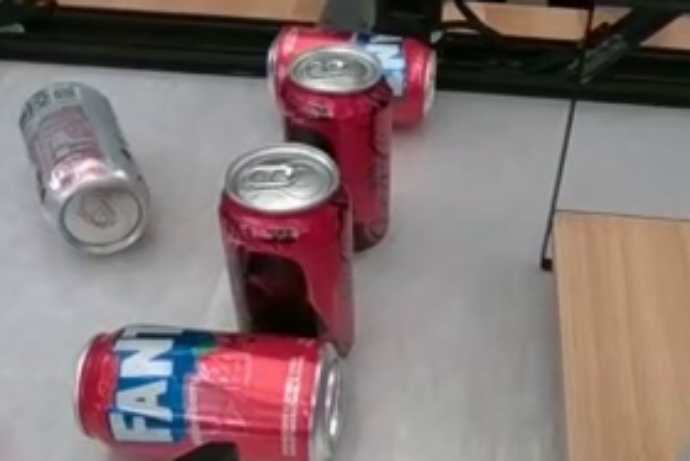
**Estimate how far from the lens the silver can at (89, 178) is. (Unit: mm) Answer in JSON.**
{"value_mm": 478}

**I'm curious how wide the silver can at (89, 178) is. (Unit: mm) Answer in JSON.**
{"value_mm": 59}

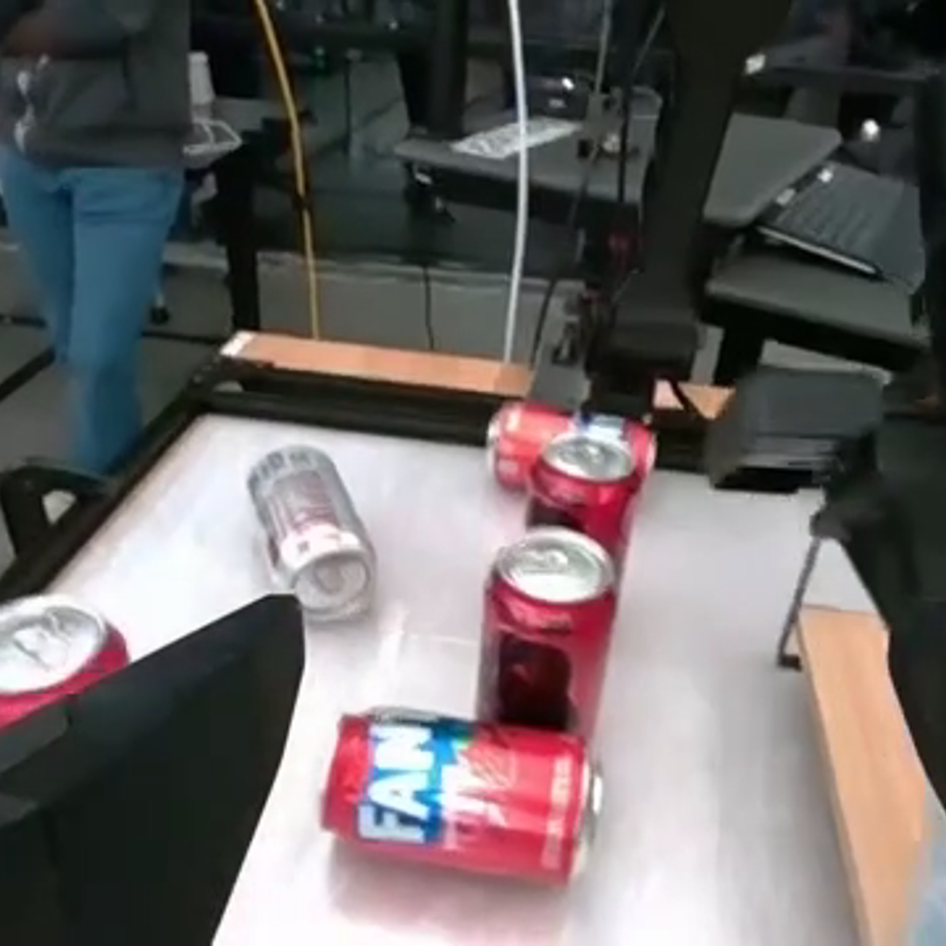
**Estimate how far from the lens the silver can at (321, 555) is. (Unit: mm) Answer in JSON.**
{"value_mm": 501}

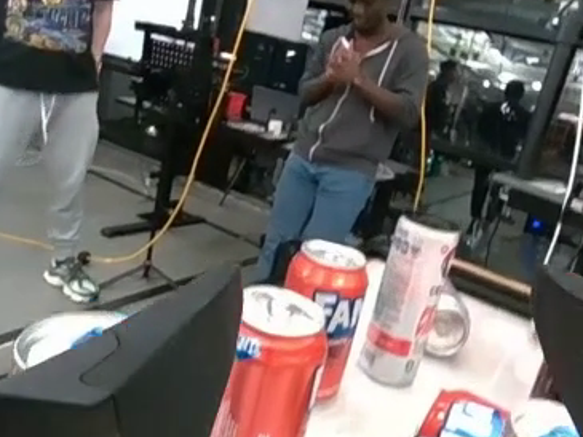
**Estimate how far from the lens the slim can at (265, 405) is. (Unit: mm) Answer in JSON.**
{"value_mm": 280}

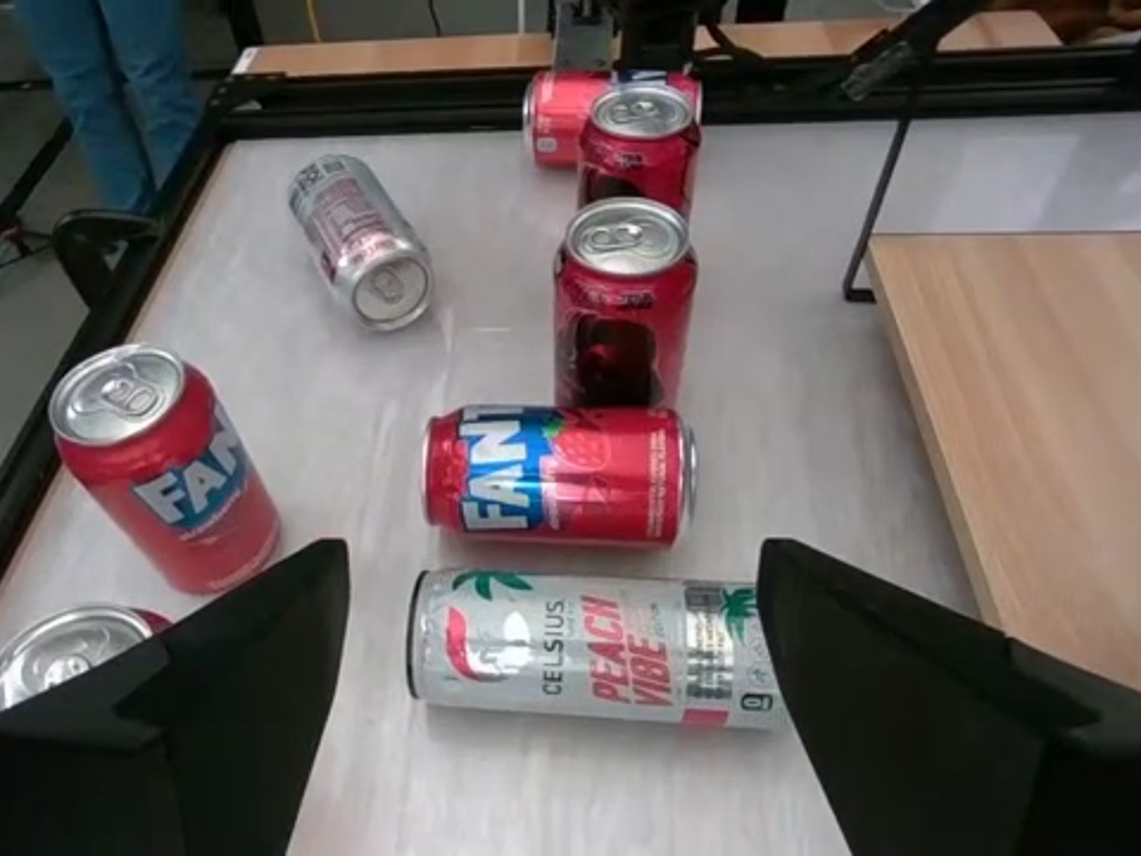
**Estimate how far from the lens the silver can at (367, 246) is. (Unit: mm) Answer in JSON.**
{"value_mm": 452}

